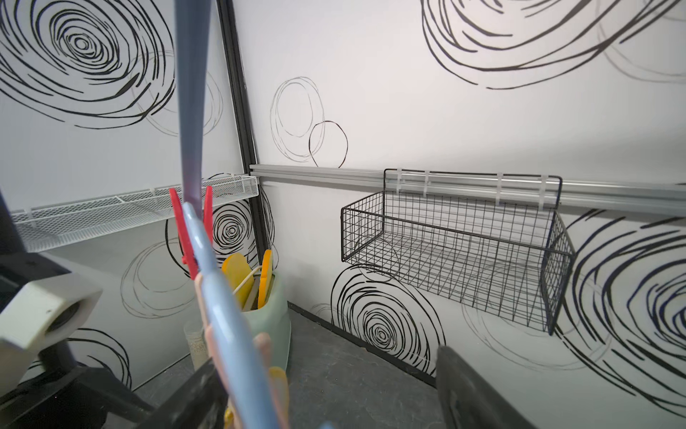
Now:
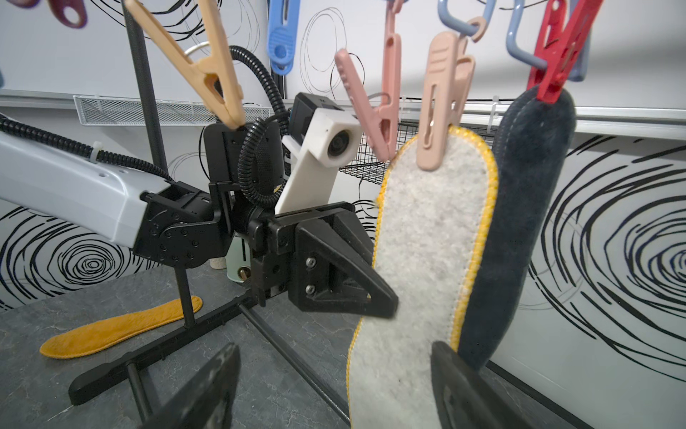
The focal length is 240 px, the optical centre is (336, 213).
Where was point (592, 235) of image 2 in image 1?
[613, 295]
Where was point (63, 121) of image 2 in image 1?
out of view
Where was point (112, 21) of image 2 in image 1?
[43, 118]
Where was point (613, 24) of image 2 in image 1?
[603, 108]
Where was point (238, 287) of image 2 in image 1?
hidden
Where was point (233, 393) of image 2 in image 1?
on the gripper
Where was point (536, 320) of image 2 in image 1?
[571, 380]
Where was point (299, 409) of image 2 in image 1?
out of view
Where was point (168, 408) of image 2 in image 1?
on the gripper
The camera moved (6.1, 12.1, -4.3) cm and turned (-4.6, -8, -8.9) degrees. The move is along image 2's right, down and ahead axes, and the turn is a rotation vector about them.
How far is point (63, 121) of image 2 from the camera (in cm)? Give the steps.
Same point in image 1: out of view, so can't triangulate
Estimated depth ≈ 52.3 cm
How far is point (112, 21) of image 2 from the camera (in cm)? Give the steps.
Same point in image 1: (43, 118)
Lens distortion: small, but non-square pixels can throw off triangulation
Estimated depth ≈ 53.3 cm
